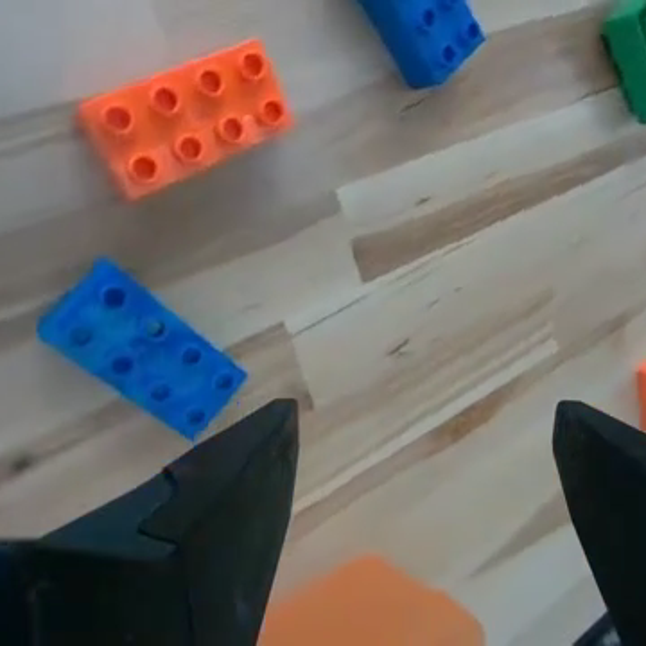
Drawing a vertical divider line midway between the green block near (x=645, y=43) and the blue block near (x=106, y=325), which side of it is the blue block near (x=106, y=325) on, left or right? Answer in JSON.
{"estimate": "left"}

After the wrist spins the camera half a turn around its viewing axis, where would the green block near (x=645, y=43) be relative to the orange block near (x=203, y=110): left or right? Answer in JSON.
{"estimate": "left"}

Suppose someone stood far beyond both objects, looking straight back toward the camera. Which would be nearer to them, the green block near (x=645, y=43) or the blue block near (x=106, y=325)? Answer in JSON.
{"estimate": "the green block"}

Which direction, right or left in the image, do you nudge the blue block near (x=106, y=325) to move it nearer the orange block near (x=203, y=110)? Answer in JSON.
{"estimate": "right"}

